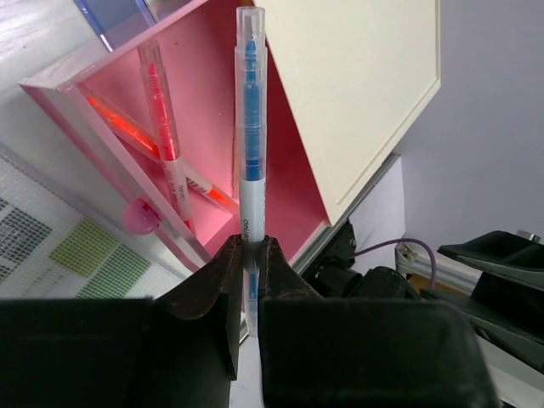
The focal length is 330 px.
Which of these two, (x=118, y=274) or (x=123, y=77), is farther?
(x=118, y=274)

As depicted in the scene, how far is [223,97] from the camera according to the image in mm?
220

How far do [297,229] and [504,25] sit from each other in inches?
16.03

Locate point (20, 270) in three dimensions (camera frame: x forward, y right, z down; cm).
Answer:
(23.6, -17.5, 4.5)

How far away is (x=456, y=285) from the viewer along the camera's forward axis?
0.696 m

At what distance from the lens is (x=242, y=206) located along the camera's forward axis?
0.128 meters

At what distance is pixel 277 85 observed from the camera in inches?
6.36

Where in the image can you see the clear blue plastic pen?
[248,127]

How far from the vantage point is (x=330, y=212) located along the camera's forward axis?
0.708 ft

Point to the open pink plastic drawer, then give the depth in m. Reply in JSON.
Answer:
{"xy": [205, 85], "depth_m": 0.208}

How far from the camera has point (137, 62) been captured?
0.177m

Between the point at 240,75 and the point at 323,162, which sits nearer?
the point at 240,75

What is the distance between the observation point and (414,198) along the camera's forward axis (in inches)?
27.53

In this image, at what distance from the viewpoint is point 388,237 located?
0.724m

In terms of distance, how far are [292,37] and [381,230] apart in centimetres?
59.0

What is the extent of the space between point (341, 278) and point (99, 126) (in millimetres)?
454

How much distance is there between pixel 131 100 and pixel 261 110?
103 millimetres

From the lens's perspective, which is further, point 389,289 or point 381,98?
point 389,289

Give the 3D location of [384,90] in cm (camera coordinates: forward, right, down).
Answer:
(22.5, 8.0, -7.9)
